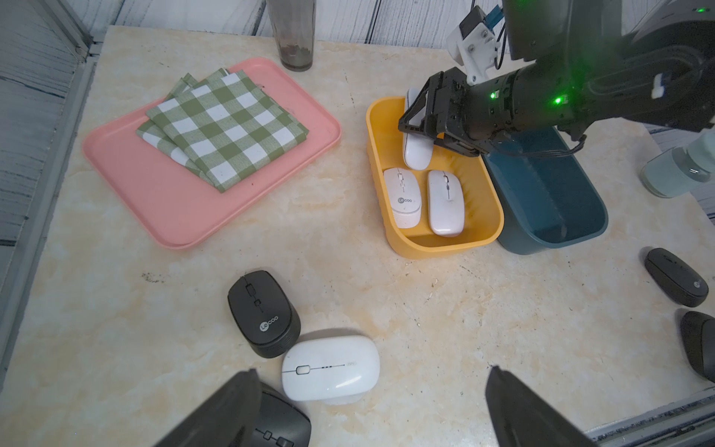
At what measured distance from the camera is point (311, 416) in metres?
0.270

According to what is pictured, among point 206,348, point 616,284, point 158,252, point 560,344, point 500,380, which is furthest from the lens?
point 616,284

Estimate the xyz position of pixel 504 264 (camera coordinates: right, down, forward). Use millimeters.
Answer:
(210, 43, 378)

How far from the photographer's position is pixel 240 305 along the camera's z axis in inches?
10.95

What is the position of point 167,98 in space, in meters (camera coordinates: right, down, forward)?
(-0.284, -0.183, 0.359)

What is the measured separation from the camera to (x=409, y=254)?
322 mm

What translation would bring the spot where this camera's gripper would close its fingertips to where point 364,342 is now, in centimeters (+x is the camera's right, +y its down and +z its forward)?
(-0.1, 6.7, 19.4)

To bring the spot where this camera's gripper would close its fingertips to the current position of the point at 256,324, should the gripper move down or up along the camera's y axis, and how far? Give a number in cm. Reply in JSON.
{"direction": "down", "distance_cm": 4.1}

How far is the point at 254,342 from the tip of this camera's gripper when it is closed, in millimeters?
215

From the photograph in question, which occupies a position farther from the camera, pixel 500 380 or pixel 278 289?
pixel 278 289

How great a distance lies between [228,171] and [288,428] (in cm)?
28.8

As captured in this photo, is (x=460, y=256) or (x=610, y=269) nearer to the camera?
(x=460, y=256)

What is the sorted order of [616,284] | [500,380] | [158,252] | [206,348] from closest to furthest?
[500,380] → [206,348] → [158,252] → [616,284]

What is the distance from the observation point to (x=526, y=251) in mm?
362

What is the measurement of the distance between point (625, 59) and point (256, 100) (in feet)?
1.361

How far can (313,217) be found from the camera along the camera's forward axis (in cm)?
35.4

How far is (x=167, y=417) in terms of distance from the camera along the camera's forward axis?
0.248 metres

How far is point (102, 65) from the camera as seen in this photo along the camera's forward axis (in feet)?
1.255

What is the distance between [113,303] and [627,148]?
92.0 cm

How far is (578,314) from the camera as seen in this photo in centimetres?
37.1

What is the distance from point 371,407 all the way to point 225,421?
0.830 feet

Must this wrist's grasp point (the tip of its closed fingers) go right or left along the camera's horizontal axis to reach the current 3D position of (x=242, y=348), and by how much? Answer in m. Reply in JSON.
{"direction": "left", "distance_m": 0.138}

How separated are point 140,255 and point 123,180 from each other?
98 millimetres

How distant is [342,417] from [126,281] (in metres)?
0.283

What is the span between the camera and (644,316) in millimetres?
390

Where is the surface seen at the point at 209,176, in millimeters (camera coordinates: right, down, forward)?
(-202, -70, 324)

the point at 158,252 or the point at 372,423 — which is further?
the point at 158,252
